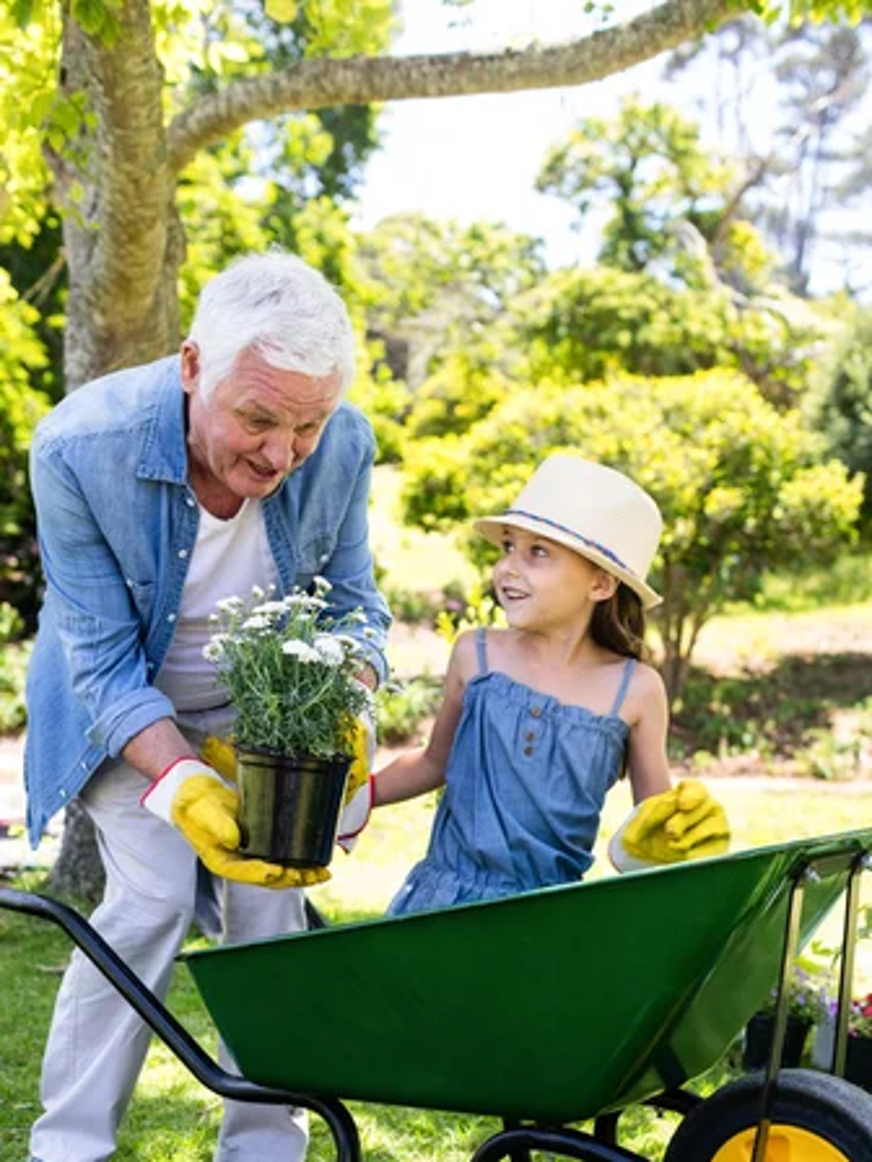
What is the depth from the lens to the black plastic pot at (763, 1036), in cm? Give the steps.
Opposite edges: (743, 1040), (807, 1039)
Real size parallel to the image plane ≈ 14.4 cm
Size in pixels = √((807 − 743)² + (1040 − 1039)²) = 64 px
Focal length ≈ 1640 px
Depth = focal length × real size / size in pixels = 1640 × 14.4 / 64 = 369.0 cm
